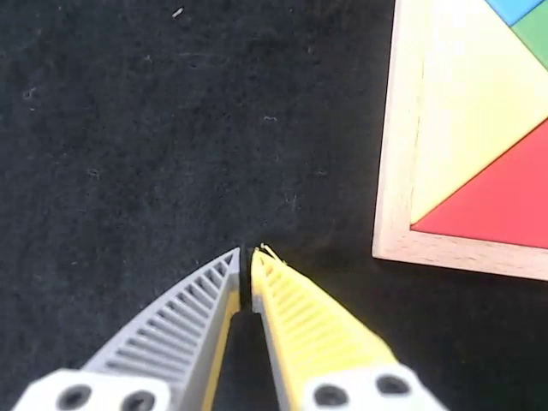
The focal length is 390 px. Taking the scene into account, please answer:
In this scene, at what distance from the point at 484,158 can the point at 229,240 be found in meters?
0.092

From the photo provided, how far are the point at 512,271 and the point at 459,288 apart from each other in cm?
1.9

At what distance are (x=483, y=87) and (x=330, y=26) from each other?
0.058 meters

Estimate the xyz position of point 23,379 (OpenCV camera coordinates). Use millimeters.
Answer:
(-83, 61, 133)

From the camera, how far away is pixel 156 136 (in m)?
0.140

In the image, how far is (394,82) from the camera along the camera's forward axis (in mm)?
137

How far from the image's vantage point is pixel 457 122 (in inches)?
5.32

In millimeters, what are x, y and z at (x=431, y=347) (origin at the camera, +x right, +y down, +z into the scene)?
(56, 49, 130)

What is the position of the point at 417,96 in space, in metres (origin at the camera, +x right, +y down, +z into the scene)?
(0.053, -0.036, 0.136)

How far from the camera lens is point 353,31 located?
0.141 metres

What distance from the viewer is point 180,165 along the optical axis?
0.454 ft

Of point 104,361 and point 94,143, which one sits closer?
point 104,361

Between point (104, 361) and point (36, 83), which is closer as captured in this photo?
point (104, 361)

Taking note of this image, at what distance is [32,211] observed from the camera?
13.9 cm

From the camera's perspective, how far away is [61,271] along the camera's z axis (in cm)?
13.6

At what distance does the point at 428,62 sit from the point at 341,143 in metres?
0.041

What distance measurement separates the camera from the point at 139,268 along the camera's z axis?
0.135 meters

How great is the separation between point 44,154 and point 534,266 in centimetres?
17.4

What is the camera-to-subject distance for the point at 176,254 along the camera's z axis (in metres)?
0.135

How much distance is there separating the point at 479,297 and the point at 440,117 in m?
0.062

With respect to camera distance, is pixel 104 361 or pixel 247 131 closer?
pixel 104 361
